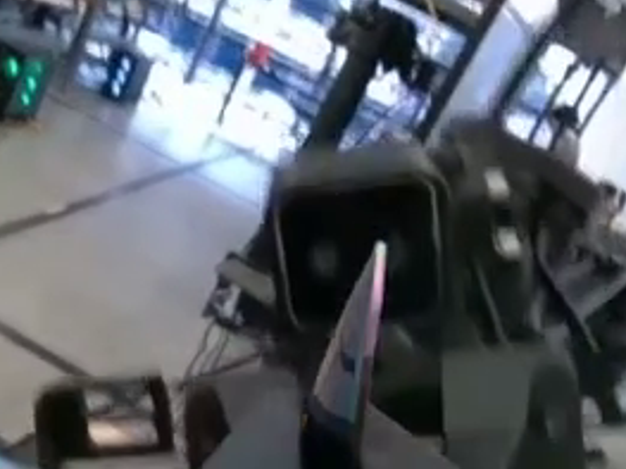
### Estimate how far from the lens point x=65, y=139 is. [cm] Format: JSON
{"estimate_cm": 488.0}

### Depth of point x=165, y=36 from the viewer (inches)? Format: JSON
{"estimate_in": 200.3}

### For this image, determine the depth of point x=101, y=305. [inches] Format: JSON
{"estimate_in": 118.6}

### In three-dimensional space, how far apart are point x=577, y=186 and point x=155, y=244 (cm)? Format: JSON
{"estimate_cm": 377.8}

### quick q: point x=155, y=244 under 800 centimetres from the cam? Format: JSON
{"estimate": true}

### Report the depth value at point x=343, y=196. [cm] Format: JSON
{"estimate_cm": 21.2}

